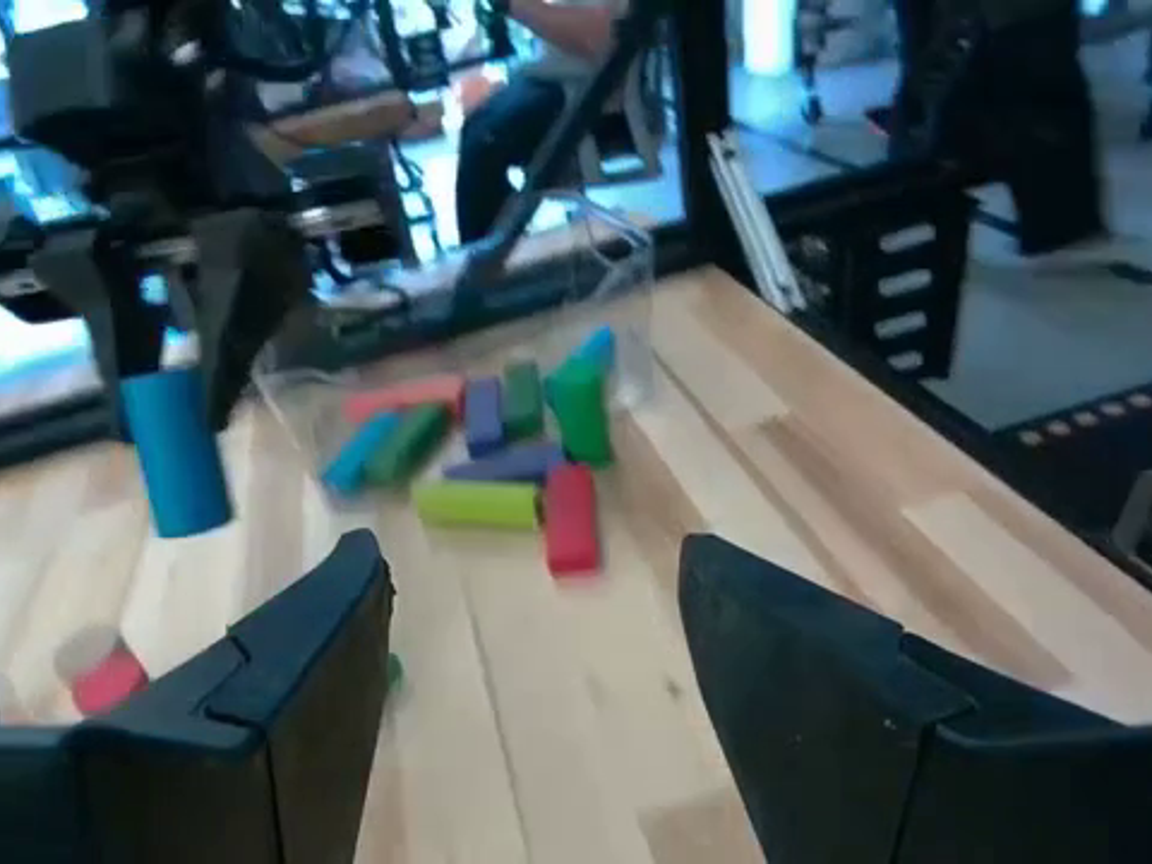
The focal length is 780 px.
### Is the blue cylinder near x=186, y=495's pixel column index in the image higher than the green cylinder near x=452, y=502's?
no

### Which sits closer to the frame's right border: the green cylinder near x=452, y=502 or the blue cylinder near x=186, y=495?
the green cylinder

### Would a camera move just long enough to touch the green cylinder near x=452, y=502 be too short to touch the blue cylinder near x=186, y=495?
no

